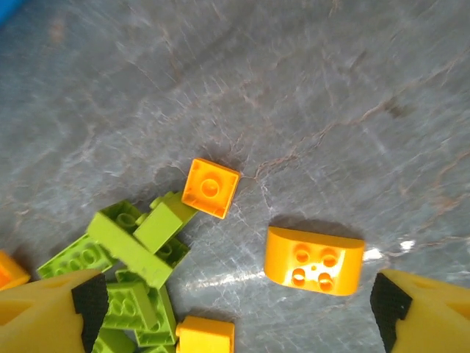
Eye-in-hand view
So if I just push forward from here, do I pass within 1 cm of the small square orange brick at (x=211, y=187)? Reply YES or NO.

NO.

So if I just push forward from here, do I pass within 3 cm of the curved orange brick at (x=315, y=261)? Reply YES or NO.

NO.

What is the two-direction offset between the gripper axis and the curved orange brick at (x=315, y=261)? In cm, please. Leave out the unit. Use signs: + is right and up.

[4.7, -5.2]

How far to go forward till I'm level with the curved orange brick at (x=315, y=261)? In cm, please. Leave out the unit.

6.6

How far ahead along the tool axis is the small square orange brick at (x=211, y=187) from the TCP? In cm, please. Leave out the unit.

9.8

